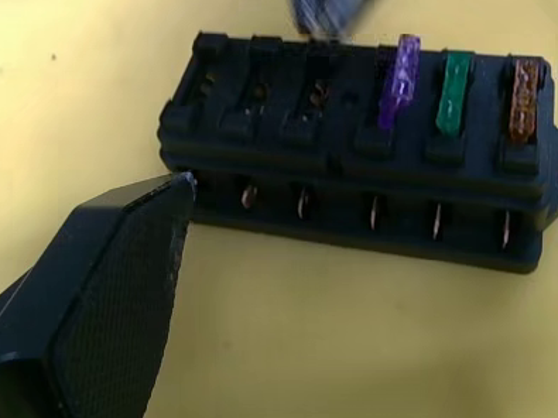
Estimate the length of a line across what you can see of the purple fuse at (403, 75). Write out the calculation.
Actual size ≈ 2.3 cm
Edges: (387, 129), (416, 36)
Size in pixels = √((416 - 387)² + (129 - 36)²) = 97 px
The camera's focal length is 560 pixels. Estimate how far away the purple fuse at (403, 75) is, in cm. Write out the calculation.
Depth = focal length · actual size / size in pixels = 560 · 2.3 / 97 = 13.3 cm
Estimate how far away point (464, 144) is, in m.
0.119
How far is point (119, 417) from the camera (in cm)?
6.9
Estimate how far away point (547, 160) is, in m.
0.119
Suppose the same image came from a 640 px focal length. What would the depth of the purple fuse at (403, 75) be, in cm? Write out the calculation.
Depth = focal length · actual size / size in pixels = 640 · 2.3 / 97 = 15.2 cm
